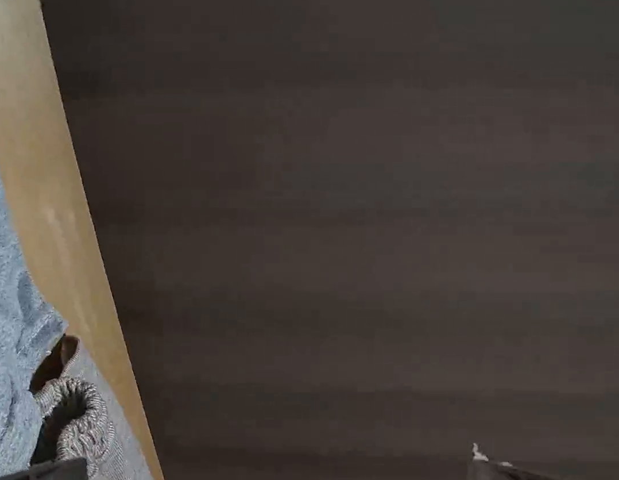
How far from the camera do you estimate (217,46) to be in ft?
2.693

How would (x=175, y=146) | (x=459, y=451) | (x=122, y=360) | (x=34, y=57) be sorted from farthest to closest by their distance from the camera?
(x=459, y=451) > (x=175, y=146) > (x=122, y=360) > (x=34, y=57)

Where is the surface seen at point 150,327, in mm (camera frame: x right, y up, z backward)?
(-310, -165, -1065)

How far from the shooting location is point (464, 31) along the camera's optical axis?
0.783 m

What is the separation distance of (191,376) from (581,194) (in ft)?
2.583

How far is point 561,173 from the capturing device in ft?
2.806

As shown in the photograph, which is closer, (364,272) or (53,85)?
(53,85)

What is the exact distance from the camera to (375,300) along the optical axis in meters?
0.984

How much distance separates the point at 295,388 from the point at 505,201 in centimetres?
53.3

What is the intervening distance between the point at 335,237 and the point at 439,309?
22.9 cm

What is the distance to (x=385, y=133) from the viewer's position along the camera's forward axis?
2.809 feet

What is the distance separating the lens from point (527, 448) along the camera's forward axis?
111.5 centimetres

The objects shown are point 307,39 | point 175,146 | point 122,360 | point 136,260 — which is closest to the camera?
point 122,360

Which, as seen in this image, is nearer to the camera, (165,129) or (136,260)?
(165,129)

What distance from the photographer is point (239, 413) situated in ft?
3.751

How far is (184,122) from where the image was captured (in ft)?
2.875

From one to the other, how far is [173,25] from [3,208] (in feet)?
2.123

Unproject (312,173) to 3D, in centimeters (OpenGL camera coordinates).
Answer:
(0.5, 10.7, -89.5)

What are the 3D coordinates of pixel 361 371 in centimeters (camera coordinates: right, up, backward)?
(10.2, -24.9, -105.9)

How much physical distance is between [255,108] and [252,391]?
566mm

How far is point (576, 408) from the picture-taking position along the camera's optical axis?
3.463ft

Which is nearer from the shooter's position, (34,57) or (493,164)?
(34,57)

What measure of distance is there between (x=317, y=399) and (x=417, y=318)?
0.277m
